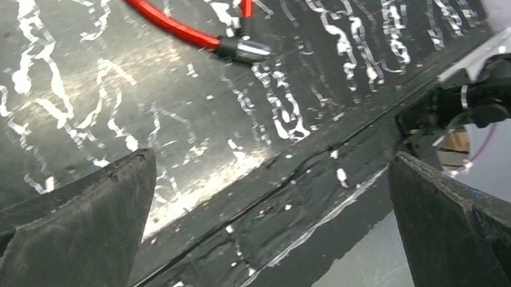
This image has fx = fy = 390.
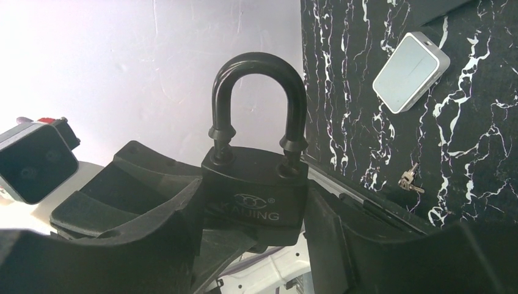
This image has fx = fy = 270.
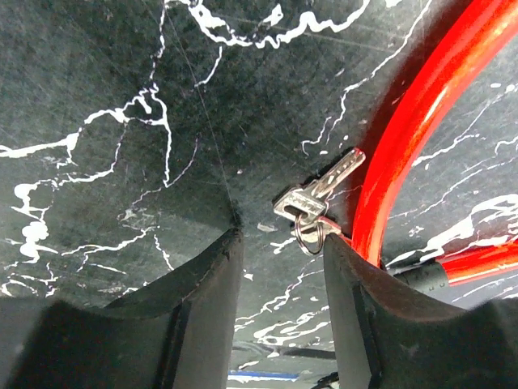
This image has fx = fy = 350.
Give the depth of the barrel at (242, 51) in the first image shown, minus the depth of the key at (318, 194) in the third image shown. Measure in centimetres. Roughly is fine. 31 centimeters.
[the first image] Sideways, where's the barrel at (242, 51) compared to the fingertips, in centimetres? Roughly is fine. Left: 4 centimeters.
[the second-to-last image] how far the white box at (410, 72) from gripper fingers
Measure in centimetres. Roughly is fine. About 34 centimeters.
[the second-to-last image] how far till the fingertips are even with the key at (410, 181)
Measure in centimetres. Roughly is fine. About 16 centimeters.
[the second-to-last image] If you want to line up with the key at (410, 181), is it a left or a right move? Right.
